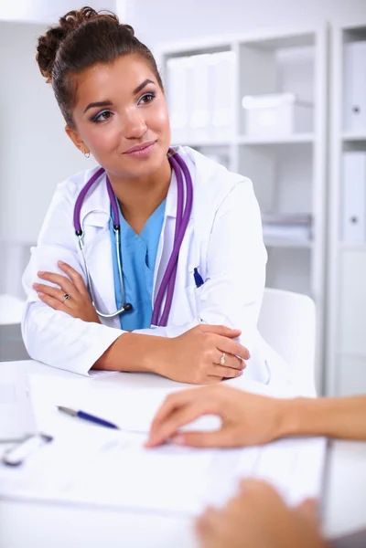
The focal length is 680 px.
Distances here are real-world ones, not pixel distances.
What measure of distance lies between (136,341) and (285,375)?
0.31 m

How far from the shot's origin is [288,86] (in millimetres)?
2857

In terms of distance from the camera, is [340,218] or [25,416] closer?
[25,416]

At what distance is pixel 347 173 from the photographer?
8.05 ft

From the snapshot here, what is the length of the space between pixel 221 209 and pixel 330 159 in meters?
1.42

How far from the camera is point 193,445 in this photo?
0.66m

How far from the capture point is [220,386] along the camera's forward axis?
72 centimetres

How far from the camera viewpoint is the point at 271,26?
3.02 m

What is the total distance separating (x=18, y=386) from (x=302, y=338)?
0.56 m

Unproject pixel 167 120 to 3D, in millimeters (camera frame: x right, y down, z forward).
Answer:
(-28, -287, 1270)

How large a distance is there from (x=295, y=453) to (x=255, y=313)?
20.7 inches

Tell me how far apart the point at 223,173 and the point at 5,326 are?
0.64m

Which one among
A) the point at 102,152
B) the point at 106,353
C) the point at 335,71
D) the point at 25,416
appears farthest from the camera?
the point at 335,71

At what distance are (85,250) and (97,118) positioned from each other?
0.25 metres

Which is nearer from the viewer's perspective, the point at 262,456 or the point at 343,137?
the point at 262,456

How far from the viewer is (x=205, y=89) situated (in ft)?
8.76

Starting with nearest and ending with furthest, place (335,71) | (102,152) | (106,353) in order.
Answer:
(106,353) → (102,152) → (335,71)

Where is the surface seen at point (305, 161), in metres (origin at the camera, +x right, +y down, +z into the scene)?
(0.51, -0.47, 2.85)

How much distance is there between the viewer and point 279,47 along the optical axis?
2.78 metres

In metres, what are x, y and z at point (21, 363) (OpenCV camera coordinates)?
(-0.26, 0.15, 1.10)

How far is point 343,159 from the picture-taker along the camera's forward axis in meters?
2.47

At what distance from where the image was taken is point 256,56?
109 inches

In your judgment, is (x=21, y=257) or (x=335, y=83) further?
(x=21, y=257)
